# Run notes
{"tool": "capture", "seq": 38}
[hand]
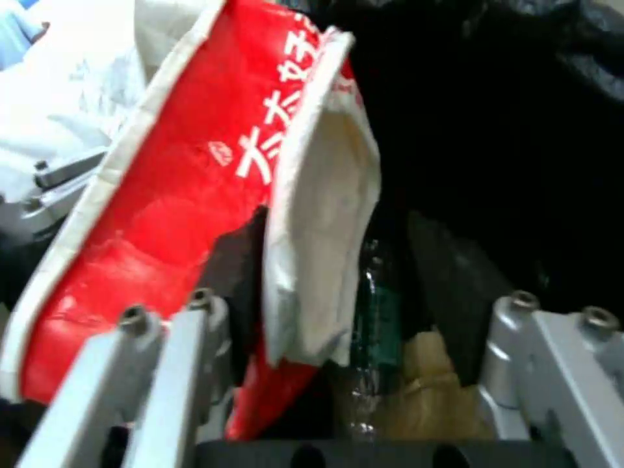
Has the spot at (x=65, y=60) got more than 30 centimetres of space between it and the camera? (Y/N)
Y
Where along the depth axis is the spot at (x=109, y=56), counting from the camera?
44.6 centimetres
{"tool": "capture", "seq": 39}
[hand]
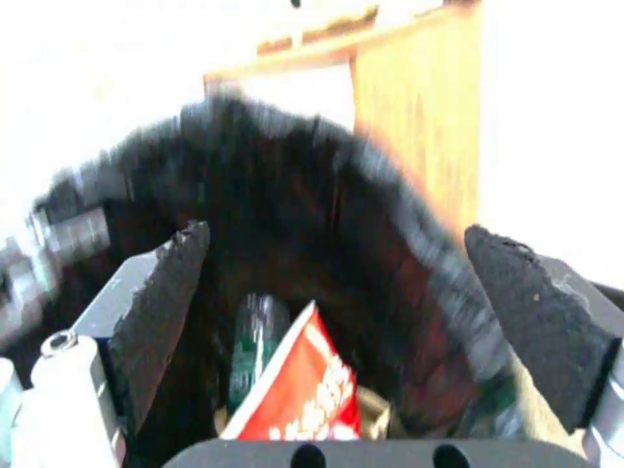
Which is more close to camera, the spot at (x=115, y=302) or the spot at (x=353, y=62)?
The spot at (x=115, y=302)
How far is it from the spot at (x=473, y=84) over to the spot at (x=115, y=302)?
58.6 centimetres
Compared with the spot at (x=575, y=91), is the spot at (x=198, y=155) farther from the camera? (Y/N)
N
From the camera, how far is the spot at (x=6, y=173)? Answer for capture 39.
46.1 centimetres
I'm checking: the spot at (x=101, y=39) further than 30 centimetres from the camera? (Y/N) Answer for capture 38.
Y
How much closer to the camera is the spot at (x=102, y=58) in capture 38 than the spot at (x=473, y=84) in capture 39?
7.3 centimetres
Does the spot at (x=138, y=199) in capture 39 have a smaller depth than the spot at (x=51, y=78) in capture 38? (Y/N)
Y
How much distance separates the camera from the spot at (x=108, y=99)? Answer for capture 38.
47.8 centimetres
